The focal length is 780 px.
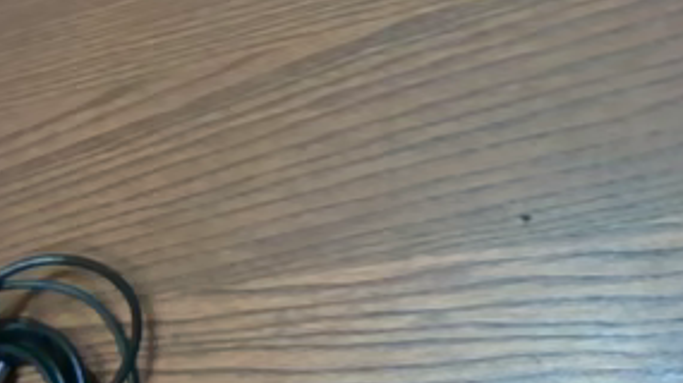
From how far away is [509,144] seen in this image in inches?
12.78

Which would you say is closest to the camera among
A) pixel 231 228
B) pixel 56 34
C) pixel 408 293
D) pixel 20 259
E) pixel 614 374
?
pixel 614 374

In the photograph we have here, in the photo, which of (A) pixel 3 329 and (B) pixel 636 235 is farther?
(A) pixel 3 329

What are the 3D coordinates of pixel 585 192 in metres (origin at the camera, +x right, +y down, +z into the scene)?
(0.097, 0.001, 0.304)

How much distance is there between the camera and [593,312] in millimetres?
284

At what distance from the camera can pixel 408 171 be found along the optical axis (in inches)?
13.21

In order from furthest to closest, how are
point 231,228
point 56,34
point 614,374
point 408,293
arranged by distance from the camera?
point 56,34, point 231,228, point 408,293, point 614,374

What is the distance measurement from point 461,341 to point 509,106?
10.3 centimetres

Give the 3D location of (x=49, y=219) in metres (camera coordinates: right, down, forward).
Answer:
(-0.145, 0.014, 0.394)

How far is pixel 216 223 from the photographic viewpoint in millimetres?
358

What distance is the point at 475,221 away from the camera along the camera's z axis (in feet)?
1.035

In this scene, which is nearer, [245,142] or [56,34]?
[245,142]

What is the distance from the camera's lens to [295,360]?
318mm

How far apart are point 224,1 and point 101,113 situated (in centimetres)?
8.6

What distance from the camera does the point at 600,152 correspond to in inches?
12.17

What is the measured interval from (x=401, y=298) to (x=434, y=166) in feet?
0.194

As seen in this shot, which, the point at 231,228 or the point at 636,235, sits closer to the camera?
the point at 636,235

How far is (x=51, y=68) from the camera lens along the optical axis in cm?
43.8

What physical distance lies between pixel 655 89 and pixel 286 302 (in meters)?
0.176

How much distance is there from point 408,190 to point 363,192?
0.067ft

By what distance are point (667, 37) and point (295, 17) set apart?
0.572ft

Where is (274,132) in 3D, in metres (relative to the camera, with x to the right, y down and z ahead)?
(-0.031, -0.027, 0.368)

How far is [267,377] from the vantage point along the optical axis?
0.319 metres
